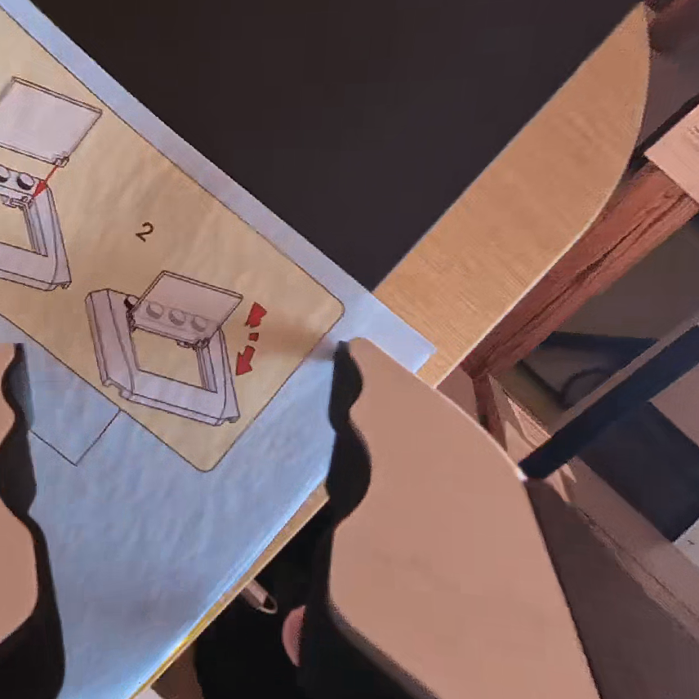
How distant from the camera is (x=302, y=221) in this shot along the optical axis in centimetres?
13.5

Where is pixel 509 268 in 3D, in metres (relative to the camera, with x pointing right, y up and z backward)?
(0.029, 0.015, -0.146)

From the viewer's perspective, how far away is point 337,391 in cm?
12.4

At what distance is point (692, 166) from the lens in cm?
230.5

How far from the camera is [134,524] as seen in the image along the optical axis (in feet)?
0.427

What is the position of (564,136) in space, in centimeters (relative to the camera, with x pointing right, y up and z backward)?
(3.8, 4.0, -14.5)

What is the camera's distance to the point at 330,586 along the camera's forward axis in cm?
7.5

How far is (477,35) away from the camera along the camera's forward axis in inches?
5.46

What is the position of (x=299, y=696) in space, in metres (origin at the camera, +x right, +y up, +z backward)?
(-0.129, -0.815, -1.507)

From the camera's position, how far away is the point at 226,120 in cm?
12.9

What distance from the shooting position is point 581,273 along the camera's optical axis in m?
2.406

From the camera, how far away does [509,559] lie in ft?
0.277
